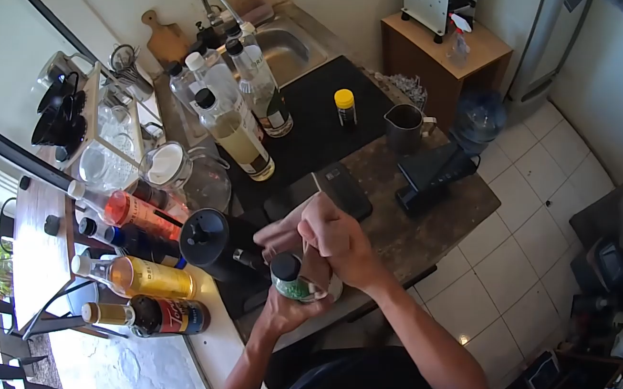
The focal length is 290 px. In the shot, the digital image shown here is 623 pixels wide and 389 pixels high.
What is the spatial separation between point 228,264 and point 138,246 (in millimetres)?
182

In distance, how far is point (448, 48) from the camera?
3.249ft

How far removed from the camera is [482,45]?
37.75 inches

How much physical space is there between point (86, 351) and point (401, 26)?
2782 mm

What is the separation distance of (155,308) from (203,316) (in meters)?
0.135

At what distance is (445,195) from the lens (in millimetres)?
559

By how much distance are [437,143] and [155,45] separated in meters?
0.930

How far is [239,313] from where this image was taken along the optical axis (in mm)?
547

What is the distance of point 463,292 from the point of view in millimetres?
1177

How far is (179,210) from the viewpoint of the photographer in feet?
2.202

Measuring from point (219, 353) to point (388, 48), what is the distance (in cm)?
143.2

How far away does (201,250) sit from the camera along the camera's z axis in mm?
449

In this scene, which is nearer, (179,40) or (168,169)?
(168,169)

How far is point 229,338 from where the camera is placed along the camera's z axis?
0.530 metres

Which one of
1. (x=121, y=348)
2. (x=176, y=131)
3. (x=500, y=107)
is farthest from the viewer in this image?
(x=121, y=348)

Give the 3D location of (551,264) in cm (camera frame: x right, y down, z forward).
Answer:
(120.0, 33.5, 106.2)

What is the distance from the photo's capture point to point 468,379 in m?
0.284

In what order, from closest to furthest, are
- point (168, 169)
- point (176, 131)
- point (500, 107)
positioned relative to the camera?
point (168, 169) < point (176, 131) < point (500, 107)

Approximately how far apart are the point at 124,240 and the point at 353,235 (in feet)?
1.379

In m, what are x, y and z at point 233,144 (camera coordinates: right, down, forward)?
(-0.145, -0.094, 0.533)

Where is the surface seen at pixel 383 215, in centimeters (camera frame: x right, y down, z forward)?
(14.6, 4.2, 58.1)
